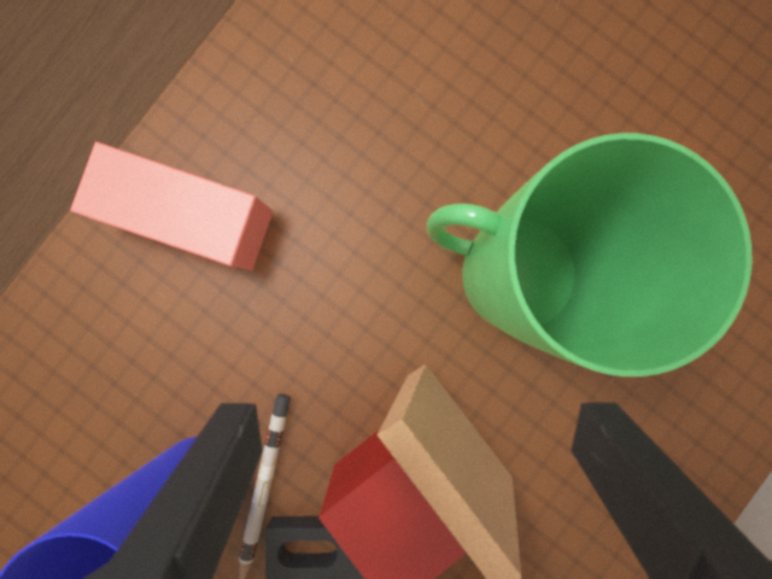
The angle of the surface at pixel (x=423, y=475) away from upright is 71 degrees.
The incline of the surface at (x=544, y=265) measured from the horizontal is 0 degrees.
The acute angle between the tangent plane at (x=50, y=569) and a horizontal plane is 90 degrees.
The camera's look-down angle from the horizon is 88 degrees.
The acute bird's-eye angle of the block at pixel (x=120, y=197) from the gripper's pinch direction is 19 degrees.
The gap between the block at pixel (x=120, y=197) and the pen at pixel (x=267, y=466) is 91 millimetres.
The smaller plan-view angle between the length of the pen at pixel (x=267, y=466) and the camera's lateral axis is 77 degrees.
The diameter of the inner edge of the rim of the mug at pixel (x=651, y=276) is 94 millimetres.
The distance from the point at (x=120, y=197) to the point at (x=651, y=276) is 317 millimetres.
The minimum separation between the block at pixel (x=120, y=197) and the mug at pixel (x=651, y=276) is 110 millimetres.
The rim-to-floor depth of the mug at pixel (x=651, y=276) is 125 millimetres.
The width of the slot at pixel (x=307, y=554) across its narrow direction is 18 millimetres.
